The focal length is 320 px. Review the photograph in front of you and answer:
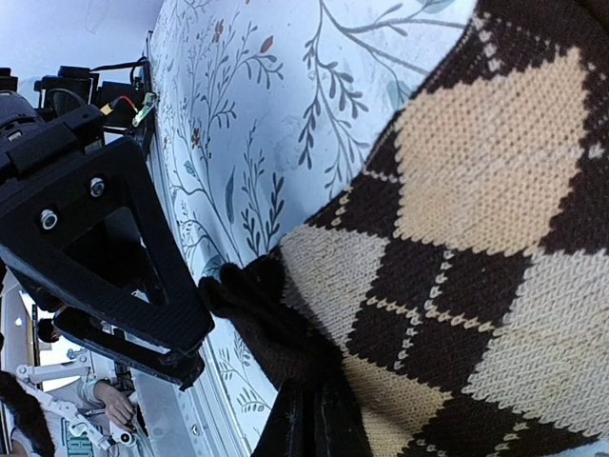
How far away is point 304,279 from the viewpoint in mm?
96

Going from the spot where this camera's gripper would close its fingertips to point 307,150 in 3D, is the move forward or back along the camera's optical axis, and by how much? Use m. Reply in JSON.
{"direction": "forward", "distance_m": 0.020}

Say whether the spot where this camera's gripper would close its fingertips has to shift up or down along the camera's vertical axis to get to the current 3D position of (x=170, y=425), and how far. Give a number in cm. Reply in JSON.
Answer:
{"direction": "down", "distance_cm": 17.7}

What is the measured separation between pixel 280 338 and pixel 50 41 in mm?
676

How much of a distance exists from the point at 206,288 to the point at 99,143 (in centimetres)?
7.4

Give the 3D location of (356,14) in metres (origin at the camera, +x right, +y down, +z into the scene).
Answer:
(0.017, -0.071, 0.093)

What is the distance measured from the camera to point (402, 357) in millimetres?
71

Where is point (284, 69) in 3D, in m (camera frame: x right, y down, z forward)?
(-0.009, -0.065, 0.125)

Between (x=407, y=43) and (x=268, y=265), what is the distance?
0.268ft

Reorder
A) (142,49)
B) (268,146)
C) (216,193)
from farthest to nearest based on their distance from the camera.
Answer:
(142,49), (216,193), (268,146)

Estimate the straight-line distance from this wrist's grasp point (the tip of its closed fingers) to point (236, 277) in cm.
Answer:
4.6

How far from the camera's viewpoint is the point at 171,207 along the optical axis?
25.2 centimetres

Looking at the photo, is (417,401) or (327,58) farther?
(327,58)

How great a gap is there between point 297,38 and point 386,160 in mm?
85

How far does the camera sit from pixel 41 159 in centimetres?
8.6

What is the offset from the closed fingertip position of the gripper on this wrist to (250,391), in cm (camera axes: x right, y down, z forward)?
(-2.9, 3.2, 5.5)

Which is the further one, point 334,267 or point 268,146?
point 268,146

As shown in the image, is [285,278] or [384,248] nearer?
[384,248]

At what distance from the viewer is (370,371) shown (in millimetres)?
78

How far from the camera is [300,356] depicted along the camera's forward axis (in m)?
0.088

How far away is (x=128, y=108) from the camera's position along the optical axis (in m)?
0.355

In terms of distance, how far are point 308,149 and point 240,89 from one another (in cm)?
7.2

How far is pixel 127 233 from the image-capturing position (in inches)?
5.66

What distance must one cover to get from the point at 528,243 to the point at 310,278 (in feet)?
0.204

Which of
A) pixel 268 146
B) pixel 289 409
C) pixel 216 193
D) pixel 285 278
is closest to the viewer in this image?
pixel 289 409

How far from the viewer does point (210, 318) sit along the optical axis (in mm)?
100

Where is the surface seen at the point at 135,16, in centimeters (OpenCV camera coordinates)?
(-31.3, -38.4, 45.3)
